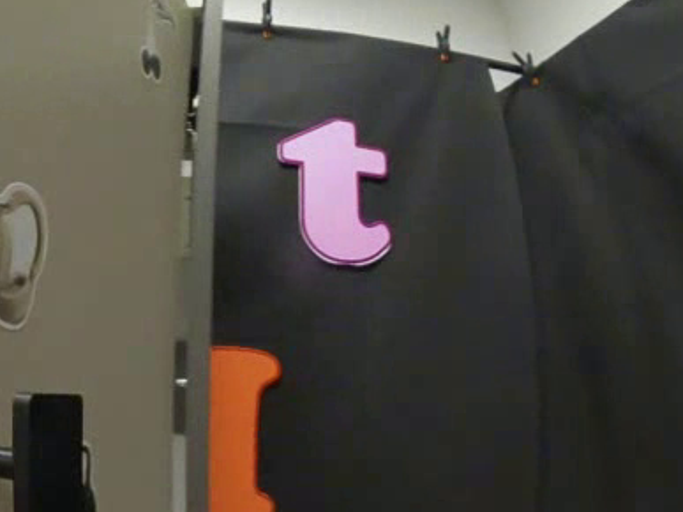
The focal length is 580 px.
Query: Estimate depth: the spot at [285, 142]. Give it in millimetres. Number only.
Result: 892
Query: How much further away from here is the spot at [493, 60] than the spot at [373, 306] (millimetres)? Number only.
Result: 277
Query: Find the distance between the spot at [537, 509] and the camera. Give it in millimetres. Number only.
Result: 811
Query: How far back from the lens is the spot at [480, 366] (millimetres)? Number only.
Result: 858
